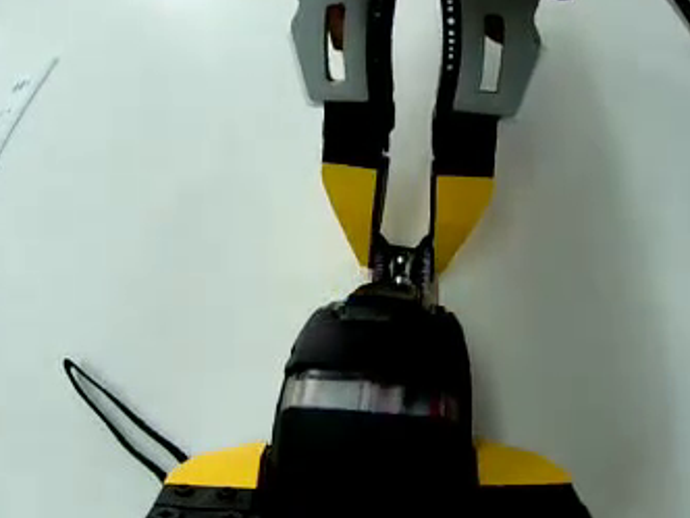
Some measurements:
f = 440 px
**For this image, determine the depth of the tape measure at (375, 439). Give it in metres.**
approximately 0.080 metres

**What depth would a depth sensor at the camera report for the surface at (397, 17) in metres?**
approximately 0.271 metres

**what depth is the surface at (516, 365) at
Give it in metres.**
approximately 0.161 metres

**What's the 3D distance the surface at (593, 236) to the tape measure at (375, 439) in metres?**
approximately 0.155 metres

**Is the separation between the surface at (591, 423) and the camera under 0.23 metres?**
yes

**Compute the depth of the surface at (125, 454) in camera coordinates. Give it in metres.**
approximately 0.164 metres

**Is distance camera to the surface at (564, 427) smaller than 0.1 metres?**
no

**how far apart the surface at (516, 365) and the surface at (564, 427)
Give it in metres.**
approximately 0.033 metres

